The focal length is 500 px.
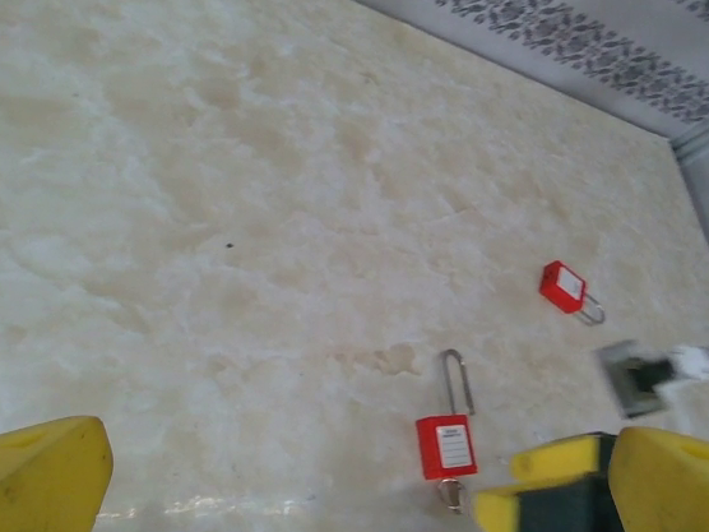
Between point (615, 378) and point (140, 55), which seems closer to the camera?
point (615, 378)

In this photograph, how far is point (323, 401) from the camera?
1.223ft

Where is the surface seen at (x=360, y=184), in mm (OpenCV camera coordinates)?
(5, -77, 475)

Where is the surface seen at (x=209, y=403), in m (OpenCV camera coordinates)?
(-0.096, 0.092, 0.334)

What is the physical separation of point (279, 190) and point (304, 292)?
0.093 m

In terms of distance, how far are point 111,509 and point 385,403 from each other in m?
0.200

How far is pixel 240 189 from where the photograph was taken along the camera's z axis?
411 millimetres

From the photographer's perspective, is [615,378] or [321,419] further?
[321,419]

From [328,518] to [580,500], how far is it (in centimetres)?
17.6

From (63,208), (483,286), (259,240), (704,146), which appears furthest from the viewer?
(704,146)

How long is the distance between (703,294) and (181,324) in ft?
2.320

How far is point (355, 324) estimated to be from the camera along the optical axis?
1.351 ft

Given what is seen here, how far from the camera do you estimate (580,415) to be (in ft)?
1.612

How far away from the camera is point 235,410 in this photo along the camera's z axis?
1.116 feet

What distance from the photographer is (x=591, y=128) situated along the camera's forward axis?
2.414 ft

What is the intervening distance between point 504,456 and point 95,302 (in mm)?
344

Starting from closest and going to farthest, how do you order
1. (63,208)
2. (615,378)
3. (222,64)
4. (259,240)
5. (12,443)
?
(12,443) < (615,378) < (63,208) < (259,240) < (222,64)

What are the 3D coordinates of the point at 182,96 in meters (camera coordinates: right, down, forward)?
(-0.144, -0.143, 0.421)

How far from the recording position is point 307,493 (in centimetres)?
34.1

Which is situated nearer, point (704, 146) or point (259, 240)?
point (259, 240)

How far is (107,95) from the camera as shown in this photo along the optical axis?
0.389 metres

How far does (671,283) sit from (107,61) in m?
0.706

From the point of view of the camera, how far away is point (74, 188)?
349 mm
